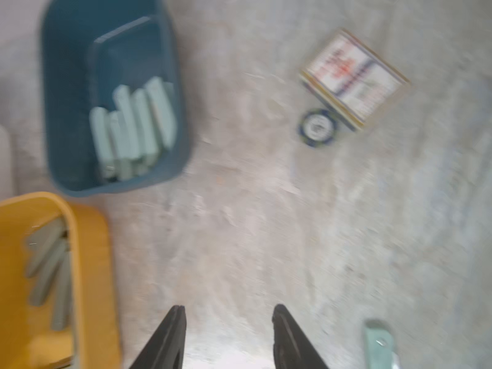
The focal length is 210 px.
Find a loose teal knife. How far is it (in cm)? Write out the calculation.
Location: (379, 341)
Endpoints: (365, 347), (395, 344)
Size in the image = sqrt((395 - 365)^2 + (347 - 344)^2) = 30 px
Physical size: about 2.8 cm
Depth = focal length * physical size / size in the image = 210 * 2.8 / 30 = 19.6 cm
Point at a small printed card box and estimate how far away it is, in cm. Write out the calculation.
Location: (353, 80)
Endpoints: (321, 49), (380, 105)
Size in the image = sqrt((380 - 321)^2 + (105 - 49)^2) = 81 px
Physical size: about 8.9 cm
Depth = focal length * physical size / size in the image = 210 * 8.9 / 81 = 23.1 cm
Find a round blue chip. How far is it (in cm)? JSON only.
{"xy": [316, 128], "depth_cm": 23.4}
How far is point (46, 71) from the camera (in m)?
0.244
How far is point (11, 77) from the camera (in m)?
0.368
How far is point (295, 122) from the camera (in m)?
0.243
